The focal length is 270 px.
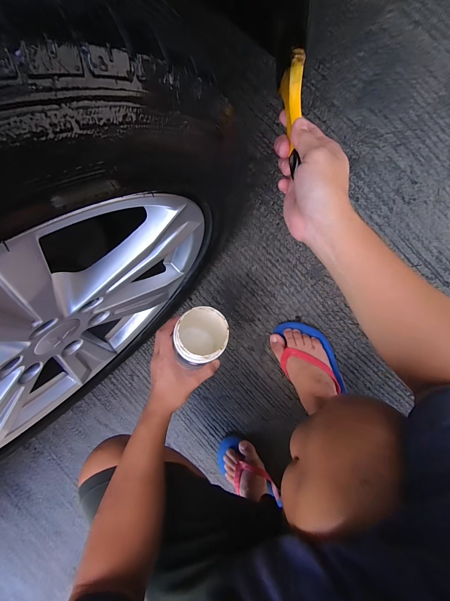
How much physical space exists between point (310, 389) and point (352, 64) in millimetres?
682

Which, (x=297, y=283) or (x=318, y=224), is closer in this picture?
(x=318, y=224)

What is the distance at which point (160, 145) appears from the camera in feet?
0.833

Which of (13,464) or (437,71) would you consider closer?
(437,71)

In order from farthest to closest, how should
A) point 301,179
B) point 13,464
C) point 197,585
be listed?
point 13,464
point 197,585
point 301,179

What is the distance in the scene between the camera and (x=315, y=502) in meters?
0.231

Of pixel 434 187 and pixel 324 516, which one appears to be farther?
pixel 434 187

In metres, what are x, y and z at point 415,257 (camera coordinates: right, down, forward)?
(0.404, -0.090, 0.580)

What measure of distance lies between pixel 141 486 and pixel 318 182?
18.13 inches

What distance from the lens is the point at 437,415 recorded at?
0.738ft

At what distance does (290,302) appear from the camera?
663 millimetres

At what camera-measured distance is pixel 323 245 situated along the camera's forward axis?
301 millimetres

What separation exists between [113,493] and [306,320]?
19.58 inches

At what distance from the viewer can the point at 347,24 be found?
54.4 centimetres

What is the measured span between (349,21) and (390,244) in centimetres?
44.9

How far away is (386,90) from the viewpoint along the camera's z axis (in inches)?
21.77

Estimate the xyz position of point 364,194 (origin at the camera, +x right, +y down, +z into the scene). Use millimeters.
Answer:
(297, -227, 585)

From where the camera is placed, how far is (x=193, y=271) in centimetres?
58.4

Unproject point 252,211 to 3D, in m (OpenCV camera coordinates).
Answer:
(0.065, -0.213, 0.655)

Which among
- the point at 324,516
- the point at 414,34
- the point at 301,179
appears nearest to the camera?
the point at 324,516

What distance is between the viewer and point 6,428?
0.449 metres

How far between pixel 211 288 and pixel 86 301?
14.68 inches

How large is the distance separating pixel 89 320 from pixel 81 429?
648 millimetres
